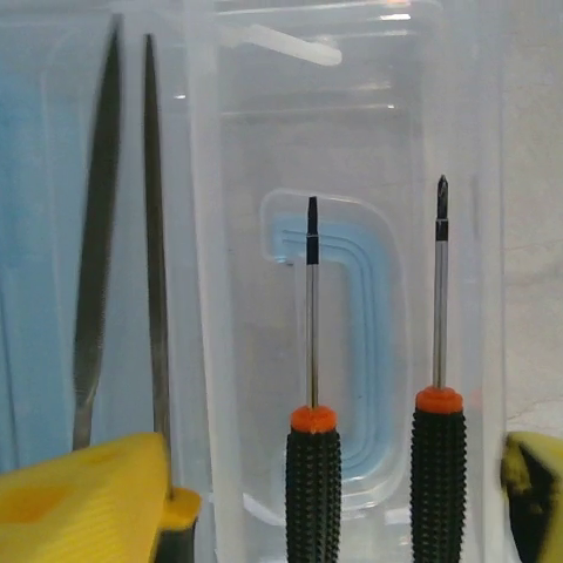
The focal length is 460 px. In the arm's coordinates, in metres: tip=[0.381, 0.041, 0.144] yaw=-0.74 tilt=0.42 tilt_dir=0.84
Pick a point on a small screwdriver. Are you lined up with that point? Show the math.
Small screwdriver: at (439, 428)
Going straight down, the gripper lands at: (332, 431)
Error right in the image ≈ 0.025 m
Error up in the image ≈ 0.000 m
Image right, in the arm's axes = (cos(yaw), sin(yaw)) = (cos(-0.74), sin(-0.74)) = (0.738, -0.674)
Image up, in the arm's axes = (-sin(yaw), cos(yaw)) = (0.674, 0.738)
Move = error right × image right + error up × image up = 0.025 × (0.738, -0.674) + 0.000 × (0.674, 0.738) = (0.018, -0.017) m
New position = tip + move = (0.381, 0.041) + (0.018, -0.017) = (0.399, 0.024) m
Length of the move = √(0.018² + (-0.017)²) = 0.025 m
Lined up (within 0.02 m)? 0.025 ≥ 0.02, so no
